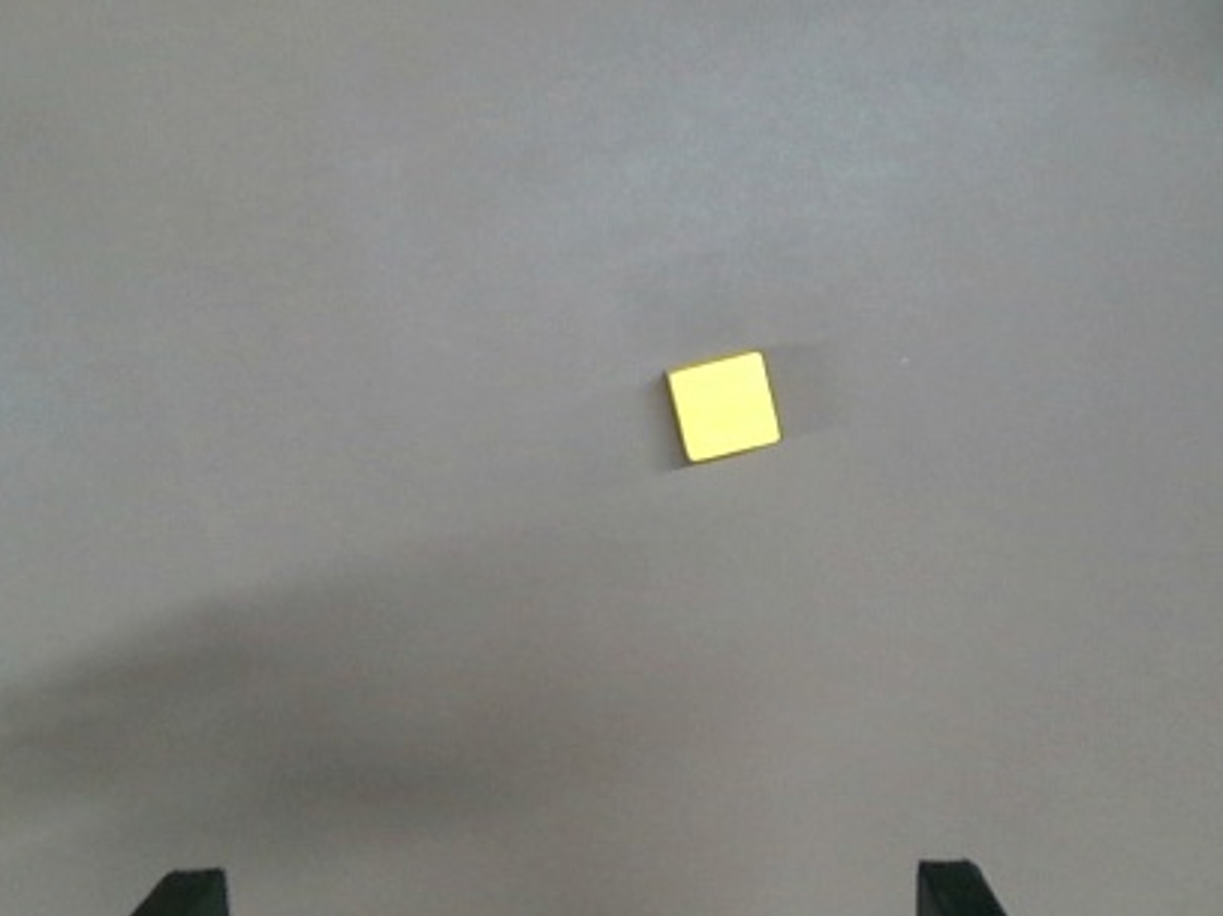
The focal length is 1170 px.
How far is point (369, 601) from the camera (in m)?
0.677
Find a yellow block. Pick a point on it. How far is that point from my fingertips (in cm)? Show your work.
Where the fingertips would meet: at (575, 887), depth ≈ 16.4 cm
Yellow block: at (721, 399), depth ≈ 63.0 cm
Ahead = object depth - fingertip depth = 63.0 - 16.4 = 46.6 cm
Right of the fingertips ≈ 4.8 cm
Down from the fingertips ≈ -9.4 cm
Total distance = sqrt(ahead^2 + right^2 + down^2) = sqrt(46.6^2 + 4.8^2 + (-9.4)^2) = 47.8 cm
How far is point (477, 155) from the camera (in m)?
0.646
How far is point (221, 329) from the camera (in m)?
0.654
